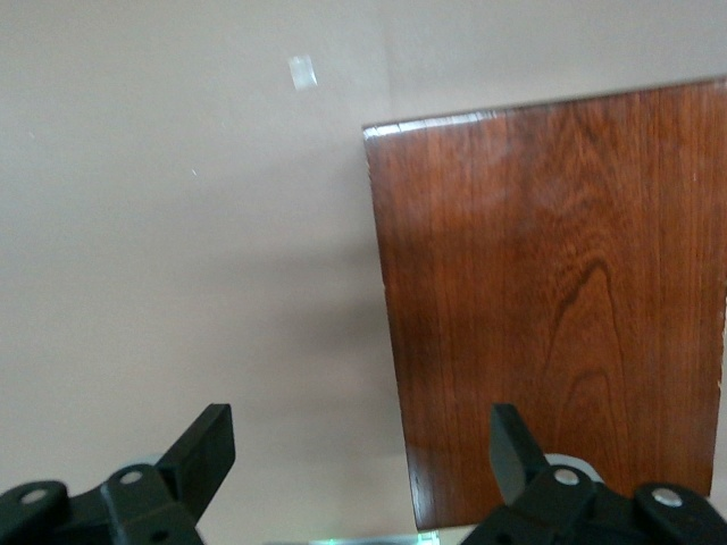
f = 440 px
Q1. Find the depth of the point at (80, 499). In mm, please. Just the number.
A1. 108

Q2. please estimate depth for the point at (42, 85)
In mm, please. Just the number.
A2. 479

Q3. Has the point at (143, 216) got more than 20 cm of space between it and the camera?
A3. Yes

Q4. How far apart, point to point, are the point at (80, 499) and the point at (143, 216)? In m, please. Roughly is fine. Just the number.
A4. 0.47

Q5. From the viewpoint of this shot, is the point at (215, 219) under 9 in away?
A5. No

